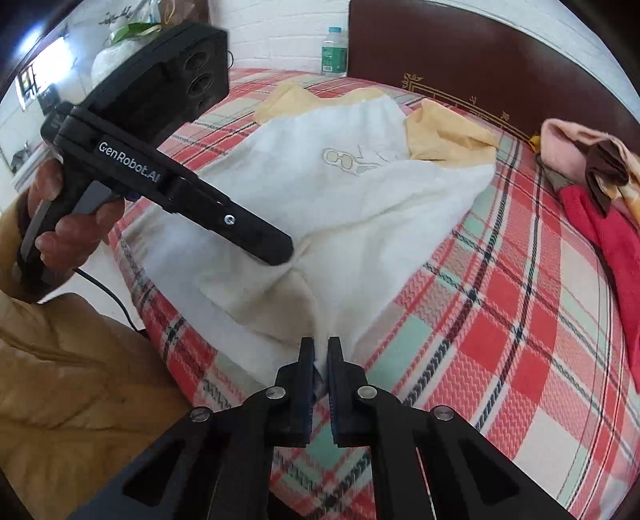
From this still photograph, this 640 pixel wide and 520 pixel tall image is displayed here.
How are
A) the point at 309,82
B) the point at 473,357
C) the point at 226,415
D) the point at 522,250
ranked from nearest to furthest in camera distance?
the point at 226,415
the point at 473,357
the point at 522,250
the point at 309,82

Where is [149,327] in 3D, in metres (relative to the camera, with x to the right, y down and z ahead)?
(-0.138, 0.038, 0.160)

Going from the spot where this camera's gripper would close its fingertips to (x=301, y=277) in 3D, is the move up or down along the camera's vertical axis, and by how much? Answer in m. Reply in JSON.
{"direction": "up", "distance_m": 0.038}

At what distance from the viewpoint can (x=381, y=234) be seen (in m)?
0.181

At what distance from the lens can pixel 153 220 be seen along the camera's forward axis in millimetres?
207

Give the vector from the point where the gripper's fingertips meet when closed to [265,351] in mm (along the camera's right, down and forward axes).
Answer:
(-35, 7, 14)

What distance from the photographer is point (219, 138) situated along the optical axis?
0.969ft

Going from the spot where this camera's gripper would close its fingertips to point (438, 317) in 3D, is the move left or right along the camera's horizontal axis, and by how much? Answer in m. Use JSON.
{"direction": "right", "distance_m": 0.078}

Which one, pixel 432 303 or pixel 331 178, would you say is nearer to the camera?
pixel 432 303

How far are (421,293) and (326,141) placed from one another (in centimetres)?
19.6

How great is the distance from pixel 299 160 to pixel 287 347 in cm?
18.6

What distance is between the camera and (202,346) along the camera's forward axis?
14.6cm

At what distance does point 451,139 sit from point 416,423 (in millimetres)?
325

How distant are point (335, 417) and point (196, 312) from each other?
12.8cm

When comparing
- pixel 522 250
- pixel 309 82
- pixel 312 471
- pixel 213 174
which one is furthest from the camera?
pixel 309 82

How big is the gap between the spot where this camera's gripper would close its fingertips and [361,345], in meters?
0.028

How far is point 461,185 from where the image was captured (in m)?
0.207

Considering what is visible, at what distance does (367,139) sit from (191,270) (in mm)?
232

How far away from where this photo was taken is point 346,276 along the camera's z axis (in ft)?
0.537

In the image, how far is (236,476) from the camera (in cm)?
4.3

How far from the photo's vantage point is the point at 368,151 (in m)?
0.241

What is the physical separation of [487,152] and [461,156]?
43mm

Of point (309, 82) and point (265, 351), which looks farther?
point (309, 82)

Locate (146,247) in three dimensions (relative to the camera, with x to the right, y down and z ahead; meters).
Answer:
(-0.168, -0.031, 0.192)

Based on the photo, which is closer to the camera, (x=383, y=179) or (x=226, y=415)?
(x=226, y=415)

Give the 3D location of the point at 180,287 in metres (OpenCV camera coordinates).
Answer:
(-0.109, 0.006, 0.169)

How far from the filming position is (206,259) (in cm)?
17.8
